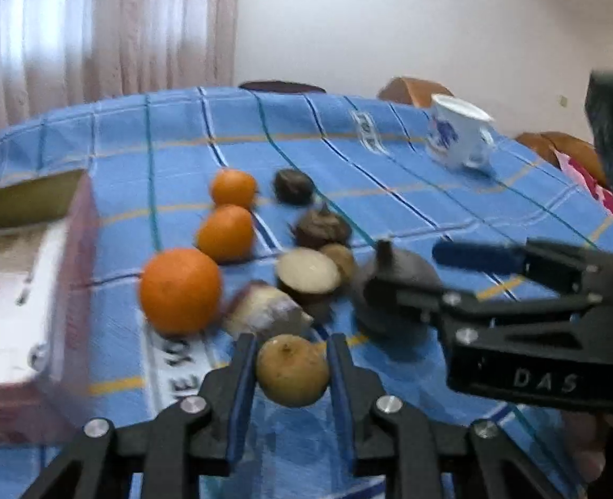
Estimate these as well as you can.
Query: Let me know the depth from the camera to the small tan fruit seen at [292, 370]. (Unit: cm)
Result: 10.1
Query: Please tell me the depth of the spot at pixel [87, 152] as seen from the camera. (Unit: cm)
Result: 32.6
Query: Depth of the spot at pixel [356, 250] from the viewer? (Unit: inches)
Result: 9.4
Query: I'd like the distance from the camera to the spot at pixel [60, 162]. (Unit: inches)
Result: 12.2
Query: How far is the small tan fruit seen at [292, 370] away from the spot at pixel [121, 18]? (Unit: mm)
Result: 1611
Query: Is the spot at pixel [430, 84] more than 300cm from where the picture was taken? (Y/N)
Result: N
